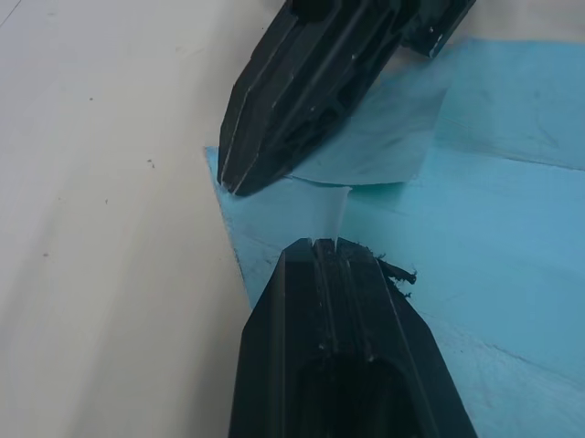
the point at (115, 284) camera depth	106 millimetres
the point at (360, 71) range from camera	90 millimetres
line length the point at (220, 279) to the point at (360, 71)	68 millimetres
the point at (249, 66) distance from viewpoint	96 millimetres
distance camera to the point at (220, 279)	103 millimetres
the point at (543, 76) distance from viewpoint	108 millimetres
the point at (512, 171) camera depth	98 millimetres
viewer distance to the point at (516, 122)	103 millimetres
